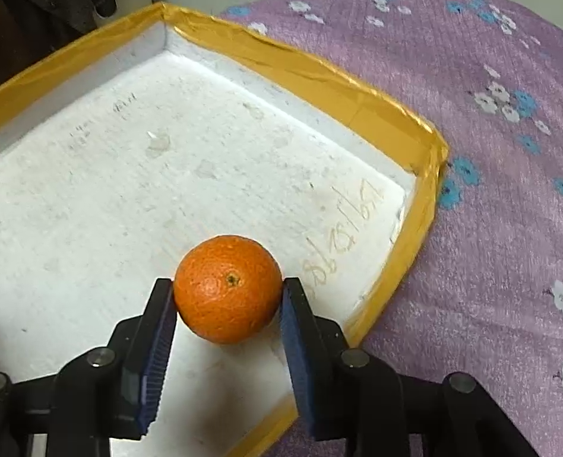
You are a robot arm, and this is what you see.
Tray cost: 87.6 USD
What's the range from the camera to the yellow-rimmed white foam tray at (307,68), in millimetres?

approx. 197 mm

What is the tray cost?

The tray cost is 87.6 USD.

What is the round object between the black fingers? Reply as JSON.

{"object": "orange fruit"}

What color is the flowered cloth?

Purple

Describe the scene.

A black two-fingered gripper holds a round orange fruit over a shallow white tray with a yellow rim. The tray rests on purple fabric patterned with small white and blue flowers. Faint handwriting is visible on the tray's surface.

Give me the direct distance from the yellow-rimmed white foam tray at (307,68) to point (97,200). Answer in millimetres.

approx. 140 mm

